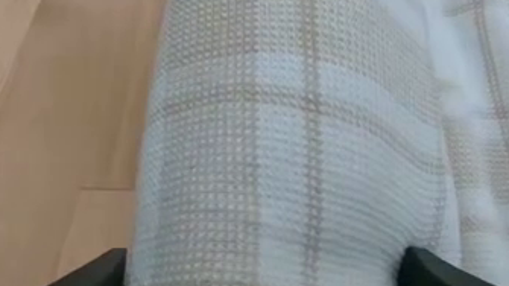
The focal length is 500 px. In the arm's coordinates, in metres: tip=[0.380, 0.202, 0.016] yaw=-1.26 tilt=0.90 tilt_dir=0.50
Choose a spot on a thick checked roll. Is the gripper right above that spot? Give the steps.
Thick checked roll: at (292, 181)
Going straight down, the gripper lands at: (270, 267)
Gap right in the picture: about 0.007 m
Gap up in the picture: about 0.008 m
Picture right, in the arm's axes = (cos(yaw), sin(yaw)) = (cos(-1.26), sin(-1.26)) = (0.306, -0.952)
Picture up, in the arm's axes = (-sin(yaw), cos(yaw)) = (0.952, 0.306)
Move = gap right * picture right + gap up * picture up = 0.007 * (0.306, -0.952) + 0.008 * (0.952, 0.306) = (0.010, -0.004) m
New position = tip + move = (0.380, 0.202) + (0.010, -0.004) = (0.390, 0.198) m
Length of the move = sqrt(0.010^2 + (-0.004)^2) = 0.011 m
Lined up (within 0.02 m)? 0.011 < 0.02, so yes
